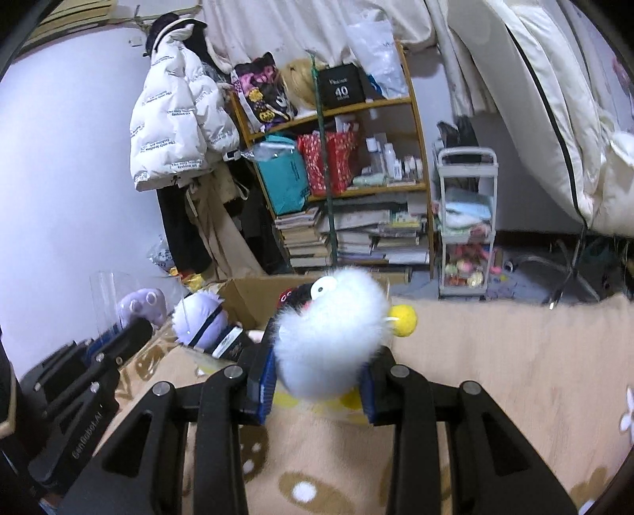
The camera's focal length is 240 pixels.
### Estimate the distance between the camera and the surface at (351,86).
68.9 centimeters

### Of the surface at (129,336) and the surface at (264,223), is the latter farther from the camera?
yes

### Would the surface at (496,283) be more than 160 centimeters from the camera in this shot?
no

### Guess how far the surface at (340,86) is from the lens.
69.4 centimeters

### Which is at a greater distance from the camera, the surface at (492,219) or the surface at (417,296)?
the surface at (417,296)

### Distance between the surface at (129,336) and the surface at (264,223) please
111.9 centimeters

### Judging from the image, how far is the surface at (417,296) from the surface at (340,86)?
86.6 centimeters

